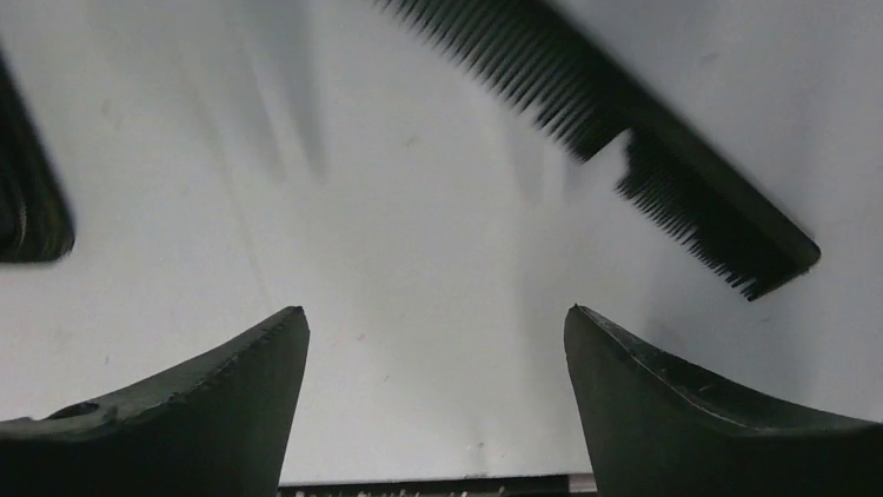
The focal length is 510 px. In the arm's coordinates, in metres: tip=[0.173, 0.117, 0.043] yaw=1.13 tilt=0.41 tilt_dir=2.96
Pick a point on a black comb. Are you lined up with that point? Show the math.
Black comb: pixel (483, 17)
Going straight down, the gripper lands at: (446, 263)
Offset right in the image: about 0.009 m
Offset up in the image: about 0.079 m
Image right, in the arm's axes = (cos(yaw), sin(yaw)) = (cos(1.13), sin(1.13)) = (0.427, 0.904)
Image up, in the arm's axes = (-sin(yaw), cos(yaw)) = (-0.904, 0.427)
Move = offset right * image right + offset up * image up = 0.009 * (0.427, 0.904) + 0.079 * (-0.904, 0.427) = (-0.068, 0.042) m
New position = tip + move = (0.173, 0.117) + (-0.068, 0.042) = (0.105, 0.159) m
Distance to move = sqrt((-0.068)^2 + 0.042^2) = 0.080 m
Lined up (within 0.02 m)? 0.080 >= 0.02, so no
